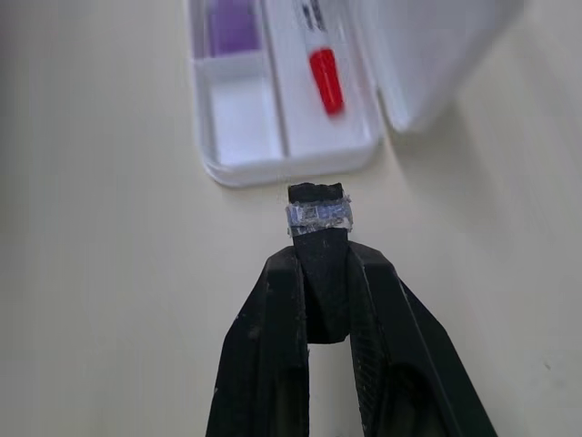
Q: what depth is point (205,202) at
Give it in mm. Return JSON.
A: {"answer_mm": 172}
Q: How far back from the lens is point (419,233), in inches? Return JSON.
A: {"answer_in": 6.6}
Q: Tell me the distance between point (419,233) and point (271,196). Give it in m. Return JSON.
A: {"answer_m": 0.072}
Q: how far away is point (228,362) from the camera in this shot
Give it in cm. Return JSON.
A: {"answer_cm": 6.2}
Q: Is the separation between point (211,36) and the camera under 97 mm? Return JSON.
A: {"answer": false}
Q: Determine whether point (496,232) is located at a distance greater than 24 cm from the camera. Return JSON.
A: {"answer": false}
